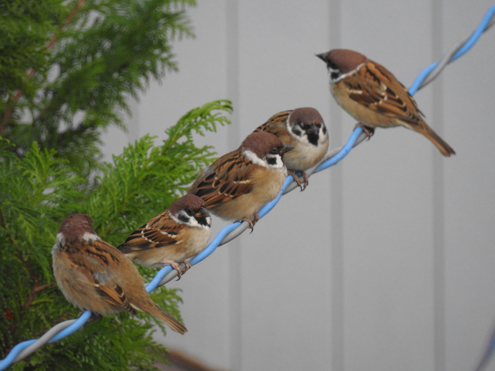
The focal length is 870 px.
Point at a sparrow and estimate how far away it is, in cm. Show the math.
Position in the image: (100, 274)
Opposite edges: (57, 236), (184, 332)
Span in the image = sqrt((184 - 57)^2 + (332 - 236)^2) = 159 px
True span ≈ 11.6 cm
Distance = focal length * true span / span in the image = 870 * 11.6 / 159 = 63.5 cm
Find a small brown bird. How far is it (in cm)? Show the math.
Position in the image: (375, 95)
Opposite edges: (318, 54), (454, 153)
Span in the image = sqrt((454 - 318)^2 + (153 - 54)^2) = 168 px
True span ≈ 13.4 cm
Distance = focal length * true span / span in the image = 870 * 13.4 / 168 = 69.4 cm
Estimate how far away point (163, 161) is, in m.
0.789
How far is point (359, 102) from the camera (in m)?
0.700
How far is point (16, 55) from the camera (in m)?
0.810
